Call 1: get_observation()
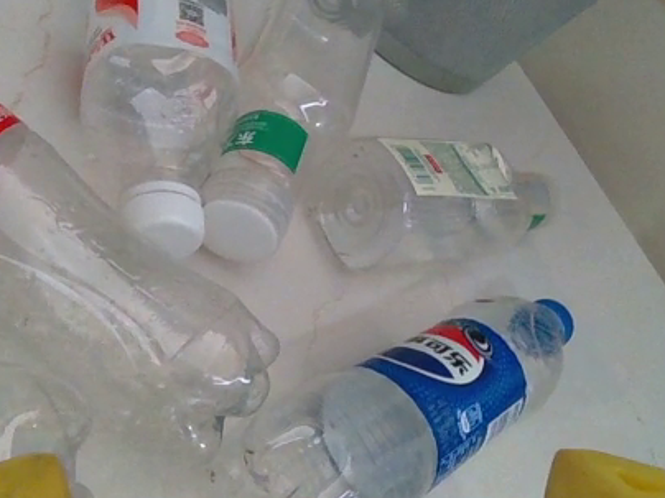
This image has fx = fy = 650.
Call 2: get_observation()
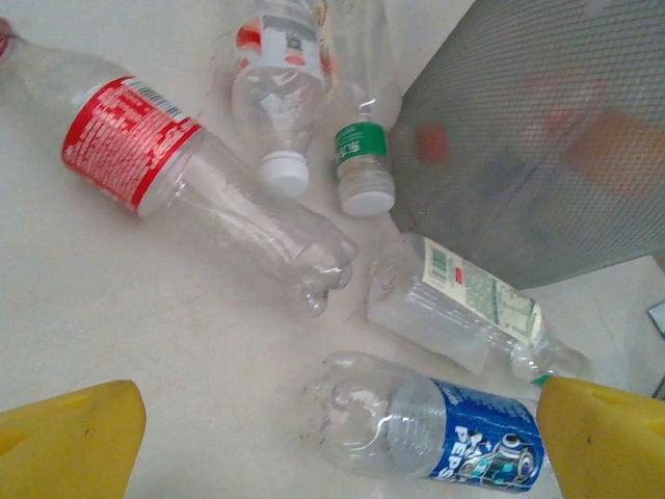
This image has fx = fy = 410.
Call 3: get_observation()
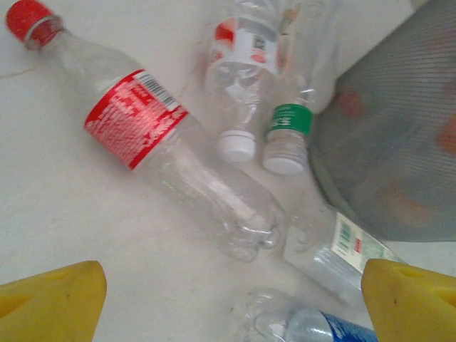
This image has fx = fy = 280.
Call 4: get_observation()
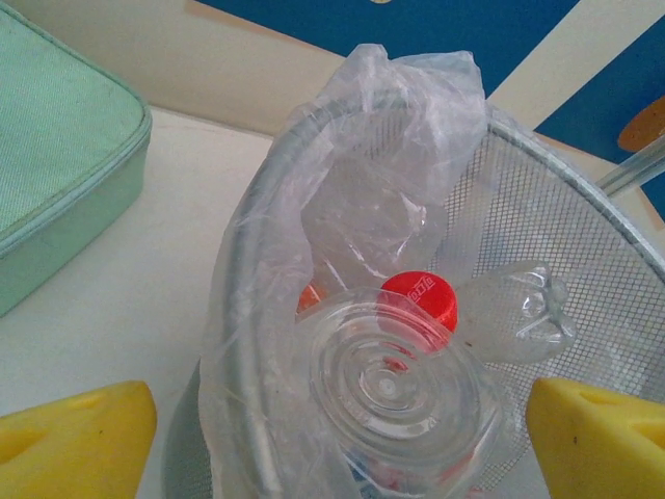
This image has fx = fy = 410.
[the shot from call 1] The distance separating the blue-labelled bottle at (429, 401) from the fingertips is 16.1 cm.
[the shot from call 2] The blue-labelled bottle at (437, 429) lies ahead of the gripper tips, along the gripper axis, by 8.6 cm.
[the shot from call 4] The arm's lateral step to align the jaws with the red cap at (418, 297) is 3.0 cm to the right.
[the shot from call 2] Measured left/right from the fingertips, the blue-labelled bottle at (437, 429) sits 5.4 cm to the right.
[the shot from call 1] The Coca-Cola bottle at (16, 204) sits 13.9 cm from the gripper's fingertips.
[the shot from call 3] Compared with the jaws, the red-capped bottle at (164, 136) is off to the left.
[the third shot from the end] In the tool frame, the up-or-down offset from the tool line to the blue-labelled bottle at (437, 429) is 11.1 cm down.
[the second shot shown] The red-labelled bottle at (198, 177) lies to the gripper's left.
